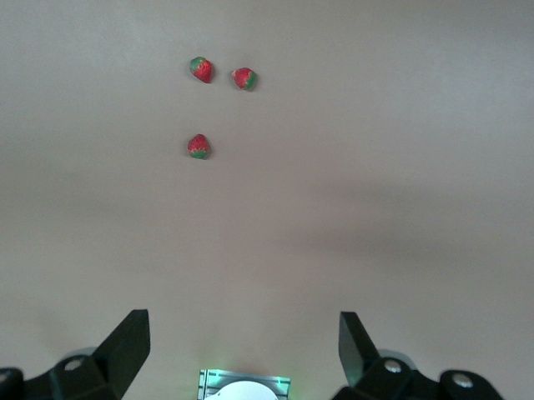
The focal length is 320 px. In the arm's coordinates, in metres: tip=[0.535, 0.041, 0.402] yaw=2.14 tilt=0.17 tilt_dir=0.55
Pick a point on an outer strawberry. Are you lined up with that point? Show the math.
Outer strawberry: pixel (198, 66)
Spot straight below the gripper: (260, 169)
Offset right in the image ≈ -0.088 m
Offset up in the image ≈ 0.163 m
Image right, in the arm's axes = (cos(yaw), sin(yaw)) = (cos(2.14), sin(2.14)) = (-0.539, 0.842)
Image up, in the arm's axes = (-sin(yaw), cos(yaw)) = (-0.842, -0.539)
Move = offset right × image right + offset up × image up = -0.088 × (-0.539, 0.842) + 0.163 × (-0.842, -0.539) = (-0.090, -0.162) m
Target = tip + move = (0.535, 0.041) + (-0.090, -0.162) = (0.445, -0.121) m
Distance to move = √((-0.090)² + (-0.162)²) = 0.185 m
Lined up (within 0.02 m)? 0.185 ≥ 0.02, so no
